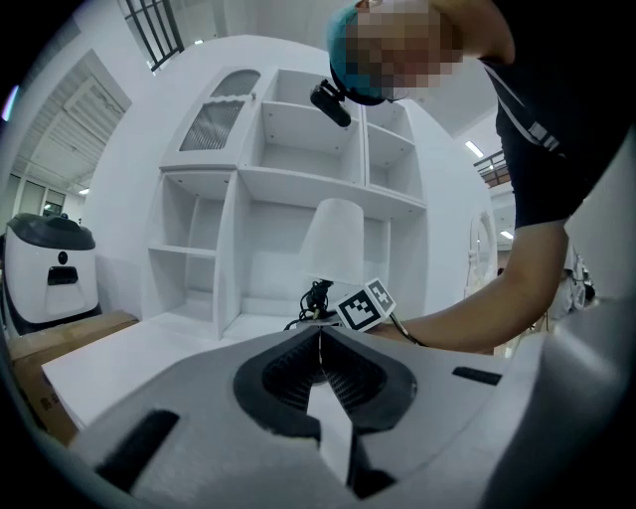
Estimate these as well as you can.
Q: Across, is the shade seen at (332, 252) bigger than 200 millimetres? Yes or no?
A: No.
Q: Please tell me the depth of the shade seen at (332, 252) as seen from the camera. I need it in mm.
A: 260 millimetres.
